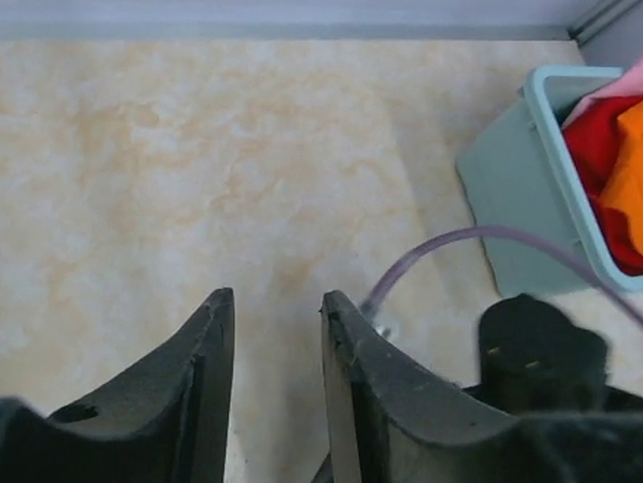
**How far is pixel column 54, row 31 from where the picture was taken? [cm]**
48.0cm

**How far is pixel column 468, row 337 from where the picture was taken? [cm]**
57.4cm

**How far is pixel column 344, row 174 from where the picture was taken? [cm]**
57.3cm

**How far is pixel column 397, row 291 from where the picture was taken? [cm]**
55.5cm

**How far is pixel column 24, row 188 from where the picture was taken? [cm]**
42.9cm

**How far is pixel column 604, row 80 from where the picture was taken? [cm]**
57.2cm

